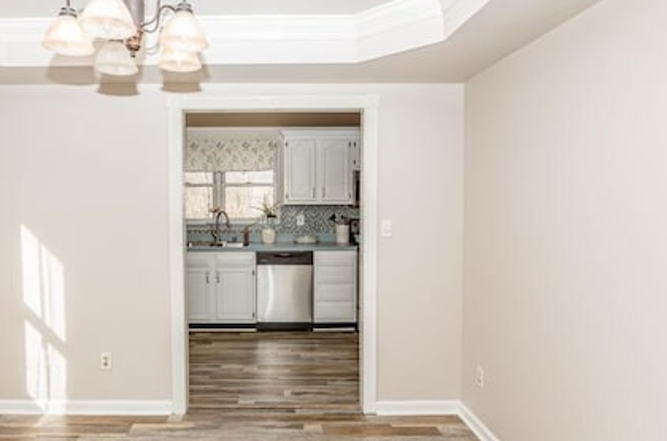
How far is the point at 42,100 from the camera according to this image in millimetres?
3440

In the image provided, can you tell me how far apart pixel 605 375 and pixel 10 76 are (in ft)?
11.7

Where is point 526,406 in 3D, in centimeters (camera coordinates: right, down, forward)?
(98, 97, 296)

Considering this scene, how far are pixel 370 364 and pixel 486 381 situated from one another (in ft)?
2.50

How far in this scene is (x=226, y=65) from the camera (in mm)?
3099

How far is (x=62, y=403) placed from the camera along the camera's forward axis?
11.7 ft

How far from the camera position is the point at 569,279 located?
8.38 feet

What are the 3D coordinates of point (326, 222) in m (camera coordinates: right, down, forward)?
(-0.11, 0.03, 6.84)

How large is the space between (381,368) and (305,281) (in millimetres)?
2394

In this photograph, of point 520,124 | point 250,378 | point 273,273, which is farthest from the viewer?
point 273,273

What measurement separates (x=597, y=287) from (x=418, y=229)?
60.9 inches

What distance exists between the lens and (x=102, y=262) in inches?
140

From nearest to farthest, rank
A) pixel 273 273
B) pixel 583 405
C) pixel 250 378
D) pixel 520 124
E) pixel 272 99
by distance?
pixel 583 405
pixel 520 124
pixel 272 99
pixel 250 378
pixel 273 273

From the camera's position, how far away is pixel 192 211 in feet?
21.7

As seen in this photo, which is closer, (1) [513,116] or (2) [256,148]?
(1) [513,116]

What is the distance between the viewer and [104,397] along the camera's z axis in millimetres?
3609

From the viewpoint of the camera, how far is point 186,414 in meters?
3.67

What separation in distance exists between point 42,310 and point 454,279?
286 cm

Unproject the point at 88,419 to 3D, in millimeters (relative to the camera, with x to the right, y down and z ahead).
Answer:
(-1667, 1356, 3497)

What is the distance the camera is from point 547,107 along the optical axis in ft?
8.98

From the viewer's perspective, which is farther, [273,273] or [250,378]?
[273,273]

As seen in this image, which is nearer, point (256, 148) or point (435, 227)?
point (435, 227)

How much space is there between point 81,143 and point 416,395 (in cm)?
290
